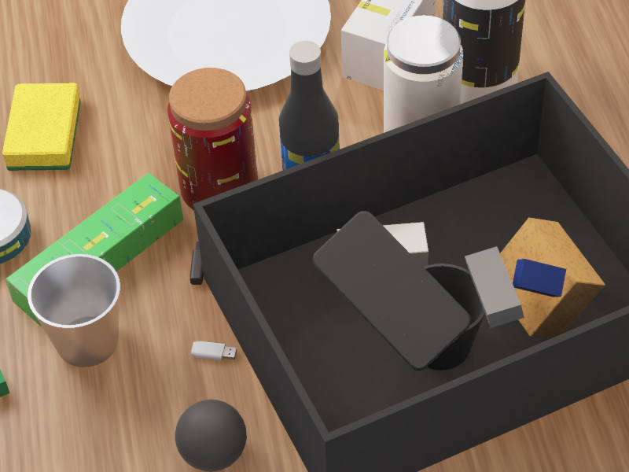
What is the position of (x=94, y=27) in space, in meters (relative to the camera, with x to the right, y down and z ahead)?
(-0.264, -0.250, 1.788)

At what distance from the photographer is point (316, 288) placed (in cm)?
152.5

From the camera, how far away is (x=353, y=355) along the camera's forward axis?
147.1 cm

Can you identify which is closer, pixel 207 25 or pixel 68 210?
pixel 68 210

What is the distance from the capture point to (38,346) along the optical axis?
4.904 feet

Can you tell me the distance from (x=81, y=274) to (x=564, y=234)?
48.1 cm

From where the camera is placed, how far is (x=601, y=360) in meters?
1.392

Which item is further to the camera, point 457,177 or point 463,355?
point 457,177

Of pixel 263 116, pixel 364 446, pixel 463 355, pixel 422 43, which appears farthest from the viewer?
pixel 263 116

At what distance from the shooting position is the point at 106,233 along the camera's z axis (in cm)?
153.3

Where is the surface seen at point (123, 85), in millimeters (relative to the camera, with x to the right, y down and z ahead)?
(-221, -175, 1725)

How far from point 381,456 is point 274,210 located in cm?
29.5

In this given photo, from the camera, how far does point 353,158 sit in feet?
4.908

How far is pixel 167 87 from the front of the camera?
5.643ft

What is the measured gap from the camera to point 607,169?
4.872 ft

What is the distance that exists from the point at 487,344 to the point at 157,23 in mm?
594

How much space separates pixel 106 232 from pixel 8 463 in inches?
10.35
